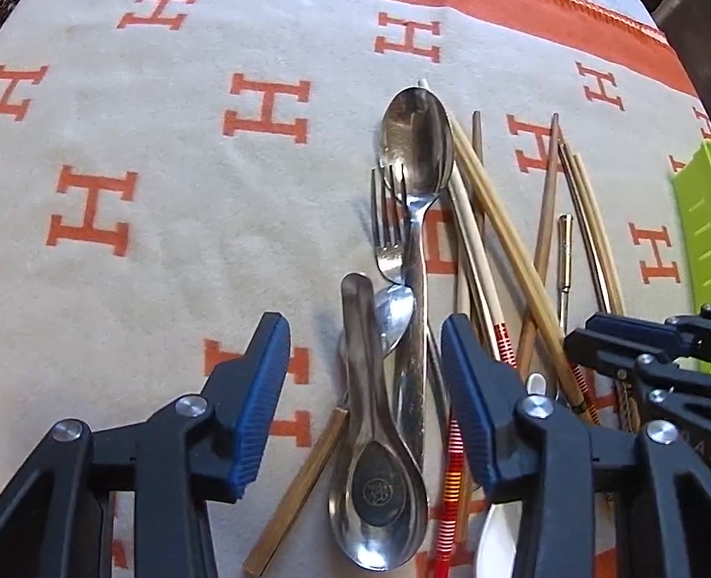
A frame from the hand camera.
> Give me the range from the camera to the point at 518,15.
About 29.2 cm.
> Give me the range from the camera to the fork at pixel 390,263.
About 20.8 cm.
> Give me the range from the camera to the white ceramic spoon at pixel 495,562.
About 16.4 cm.
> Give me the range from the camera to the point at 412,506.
About 17.0 cm.
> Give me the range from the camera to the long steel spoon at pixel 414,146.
About 21.1 cm.
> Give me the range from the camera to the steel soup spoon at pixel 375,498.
About 17.4 cm.
